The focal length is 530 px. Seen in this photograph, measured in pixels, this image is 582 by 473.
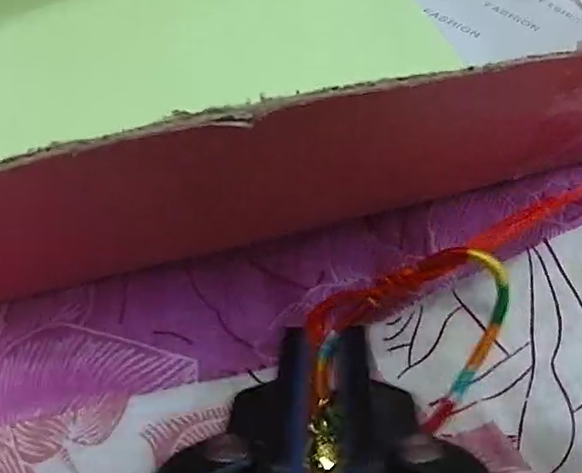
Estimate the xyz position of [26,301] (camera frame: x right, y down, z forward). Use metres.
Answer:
(-0.066, 0.016, 0.118)

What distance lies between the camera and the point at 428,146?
0.336ft

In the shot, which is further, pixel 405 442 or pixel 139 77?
pixel 139 77

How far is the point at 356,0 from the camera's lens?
0.176 metres

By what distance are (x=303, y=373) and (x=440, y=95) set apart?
0.190 feet

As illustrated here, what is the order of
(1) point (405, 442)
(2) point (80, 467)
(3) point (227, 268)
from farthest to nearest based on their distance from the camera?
(3) point (227, 268) > (2) point (80, 467) > (1) point (405, 442)

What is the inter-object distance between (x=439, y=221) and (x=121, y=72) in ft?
0.365

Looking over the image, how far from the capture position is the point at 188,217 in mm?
104

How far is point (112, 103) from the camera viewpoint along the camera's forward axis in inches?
5.99

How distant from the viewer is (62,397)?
0.345 feet

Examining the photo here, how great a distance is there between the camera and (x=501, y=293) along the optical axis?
0.114 meters

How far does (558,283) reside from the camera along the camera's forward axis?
0.373 ft

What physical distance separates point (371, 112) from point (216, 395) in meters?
0.065

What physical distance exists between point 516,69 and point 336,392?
0.230ft

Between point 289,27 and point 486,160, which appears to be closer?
point 486,160

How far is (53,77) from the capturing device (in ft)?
0.530

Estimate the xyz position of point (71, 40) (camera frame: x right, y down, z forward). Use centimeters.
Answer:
(-8.3, -7.2, 17.3)
